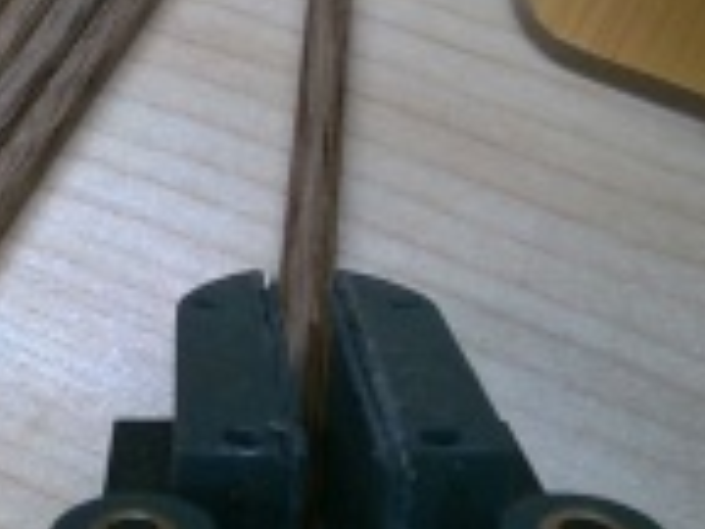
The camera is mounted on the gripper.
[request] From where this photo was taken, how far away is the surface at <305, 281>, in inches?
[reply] 4.3
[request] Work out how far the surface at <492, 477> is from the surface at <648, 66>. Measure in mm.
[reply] 72
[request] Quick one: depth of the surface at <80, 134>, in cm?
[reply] 13.0
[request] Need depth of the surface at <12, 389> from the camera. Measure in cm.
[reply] 11.6
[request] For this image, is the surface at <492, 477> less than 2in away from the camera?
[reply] Nope.
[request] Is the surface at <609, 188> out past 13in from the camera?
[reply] Nope.
